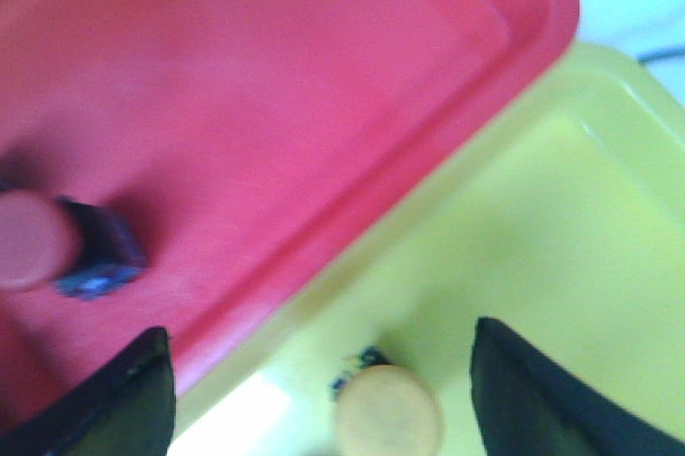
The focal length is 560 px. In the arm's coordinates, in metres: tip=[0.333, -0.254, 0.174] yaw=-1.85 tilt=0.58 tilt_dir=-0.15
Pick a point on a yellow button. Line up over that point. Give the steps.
Yellow button: pixel (387, 412)
Where the gripper would land: (357, 349)
Offset right in the image ≈ 0.012 m
Offset up in the image ≈ -0.019 m
Image right, in the arm's axes = (cos(yaw), sin(yaw)) = (cos(-1.85), sin(-1.85)) = (-0.276, -0.961)
Image up, in the arm's axes = (-sin(yaw), cos(yaw)) = (0.961, -0.276)
Move = offset right × image right + offset up × image up = 0.012 × (-0.276, -0.961) + (-0.019) × (0.961, -0.276) = (-0.022, -0.006) m
Target = tip + move = (0.333, -0.254) + (-0.022, -0.006) = (0.311, -0.260) m
Distance to move = √((-0.022)² + (-0.006)²) = 0.023 m
Already lined up (within 0.02 m)? 0.023 ≥ 0.02, so no
